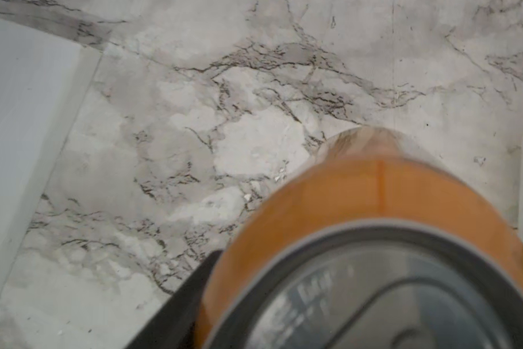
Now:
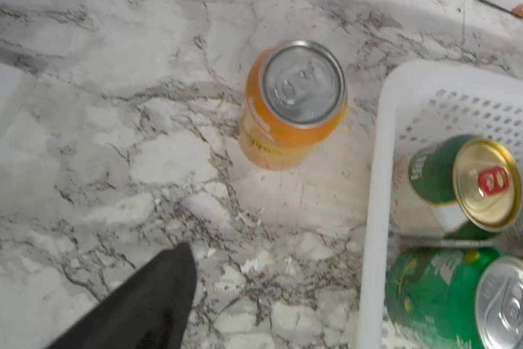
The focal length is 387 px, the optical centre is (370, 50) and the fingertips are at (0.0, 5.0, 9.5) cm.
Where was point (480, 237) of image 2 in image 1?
out of view
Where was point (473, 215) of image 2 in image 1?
out of view
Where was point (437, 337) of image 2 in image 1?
out of view
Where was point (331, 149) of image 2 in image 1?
[459, 128]
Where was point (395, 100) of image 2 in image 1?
out of view
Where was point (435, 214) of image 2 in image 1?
out of view
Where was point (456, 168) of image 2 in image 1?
out of view
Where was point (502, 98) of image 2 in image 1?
out of view
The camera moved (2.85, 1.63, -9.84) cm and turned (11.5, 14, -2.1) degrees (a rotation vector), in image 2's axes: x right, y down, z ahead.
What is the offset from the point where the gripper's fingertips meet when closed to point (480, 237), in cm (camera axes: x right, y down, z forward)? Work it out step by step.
In image 1: out of view, so can't triangulate
Depth ≈ 24.6 cm
Right of the camera ≈ 7.0 cm
Down from the camera ≈ 11.1 cm
From the fingertips = (right, down, depth) - fingertips = (7.0, 11.1, 24.6) - (0.0, 5.0, 9.5) = (7.0, 6.1, 15.1) cm
Would the fingertips close on that exact spot? no
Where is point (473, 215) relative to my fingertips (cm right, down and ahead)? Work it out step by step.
In image 1: out of view, so can't triangulate
Depth ≈ 23.9 cm
Right of the camera ≈ 6.3 cm
Down from the camera ≈ 9.5 cm
From the fingertips = (right, down, depth) - fingertips = (6.3, 9.5, 23.9) - (0.0, 5.0, 9.5) = (6.3, 4.5, 14.4) cm
Would the fingertips close on that exact spot? no
